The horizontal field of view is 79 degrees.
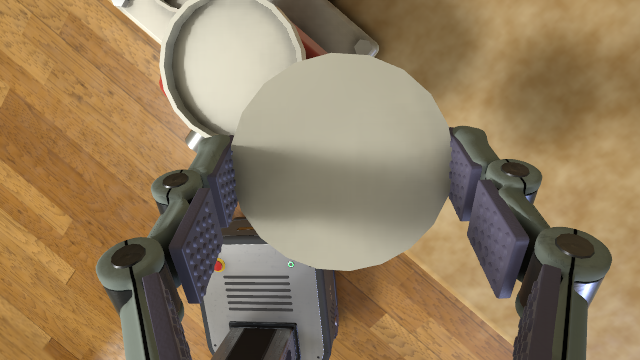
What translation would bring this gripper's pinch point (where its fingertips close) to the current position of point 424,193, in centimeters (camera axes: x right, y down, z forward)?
(3.0, 0.7, 0.1)

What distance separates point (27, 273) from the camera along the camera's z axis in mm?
1671

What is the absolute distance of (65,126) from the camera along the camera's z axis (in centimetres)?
145.4

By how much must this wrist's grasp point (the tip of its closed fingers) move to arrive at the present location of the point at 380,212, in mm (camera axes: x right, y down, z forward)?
(15, 14, 3)

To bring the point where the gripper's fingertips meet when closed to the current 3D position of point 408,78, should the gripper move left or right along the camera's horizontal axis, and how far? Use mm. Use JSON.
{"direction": "right", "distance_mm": 22}

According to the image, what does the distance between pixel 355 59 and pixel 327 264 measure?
0.075 metres

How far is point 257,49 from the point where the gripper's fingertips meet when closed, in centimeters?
13.3

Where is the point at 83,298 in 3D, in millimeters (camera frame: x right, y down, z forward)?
(-999, 501, 1649)

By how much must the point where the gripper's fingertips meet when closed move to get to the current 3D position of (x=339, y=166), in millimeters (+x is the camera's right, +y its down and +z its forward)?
(-1, -3, -1)

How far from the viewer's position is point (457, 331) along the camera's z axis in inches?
54.04

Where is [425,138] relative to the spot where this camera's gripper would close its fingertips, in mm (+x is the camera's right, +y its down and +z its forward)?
(29, -12, -4)

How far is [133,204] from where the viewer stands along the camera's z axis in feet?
4.875

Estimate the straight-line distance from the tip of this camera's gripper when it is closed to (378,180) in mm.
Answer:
14

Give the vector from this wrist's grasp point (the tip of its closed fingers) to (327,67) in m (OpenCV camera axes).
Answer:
(-0.005, -0.035, -0.009)

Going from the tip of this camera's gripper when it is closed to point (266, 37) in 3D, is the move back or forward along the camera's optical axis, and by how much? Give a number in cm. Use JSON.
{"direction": "forward", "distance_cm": 9.6}

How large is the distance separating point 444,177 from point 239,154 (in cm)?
7.4

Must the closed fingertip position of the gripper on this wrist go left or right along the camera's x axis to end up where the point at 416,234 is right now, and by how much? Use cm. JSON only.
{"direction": "right", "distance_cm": 2.8}

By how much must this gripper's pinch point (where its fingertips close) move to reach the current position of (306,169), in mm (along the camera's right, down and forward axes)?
(-12, -1, 0)

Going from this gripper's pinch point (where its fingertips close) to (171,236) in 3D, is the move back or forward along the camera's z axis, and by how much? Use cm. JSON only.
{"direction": "back", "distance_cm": 3.5}

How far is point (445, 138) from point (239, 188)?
0.075 meters
